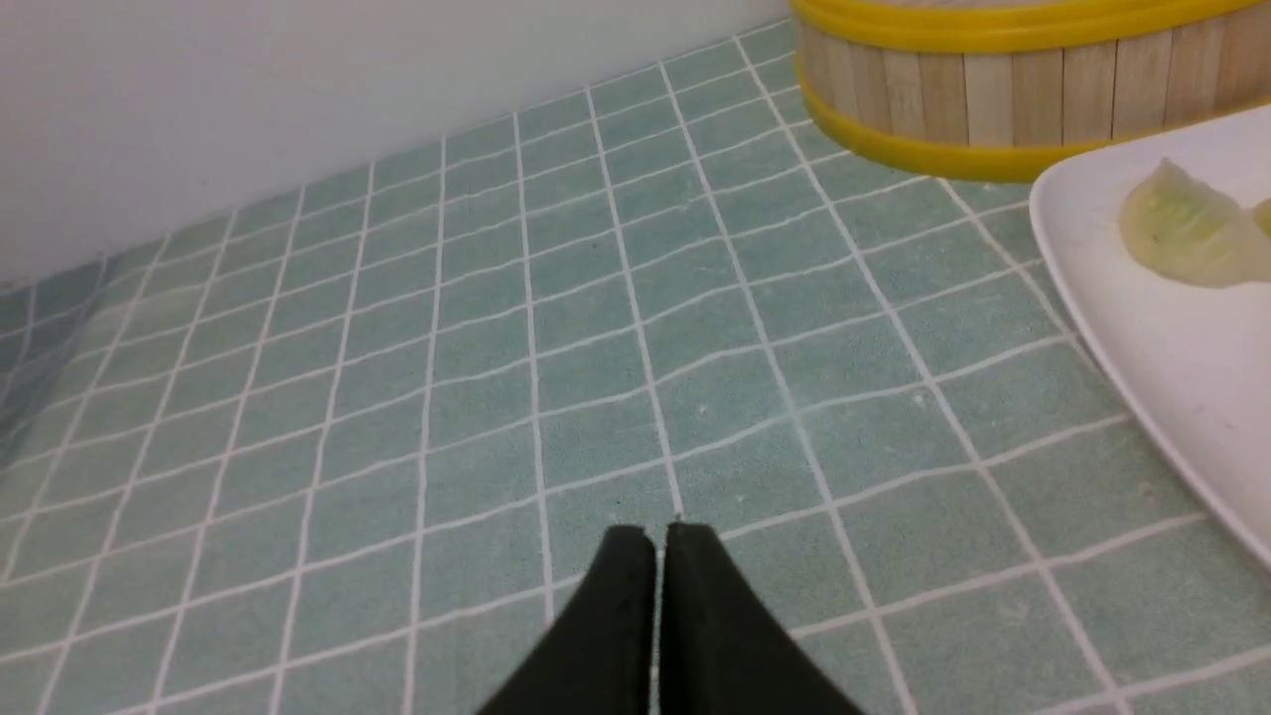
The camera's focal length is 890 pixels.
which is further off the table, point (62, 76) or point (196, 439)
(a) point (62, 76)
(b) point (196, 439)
a
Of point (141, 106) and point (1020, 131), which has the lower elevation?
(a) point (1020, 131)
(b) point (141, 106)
a
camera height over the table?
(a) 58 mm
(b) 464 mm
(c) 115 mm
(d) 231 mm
d
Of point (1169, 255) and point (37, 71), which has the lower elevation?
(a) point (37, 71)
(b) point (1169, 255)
b
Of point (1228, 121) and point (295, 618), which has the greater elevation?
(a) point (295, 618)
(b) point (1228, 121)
b
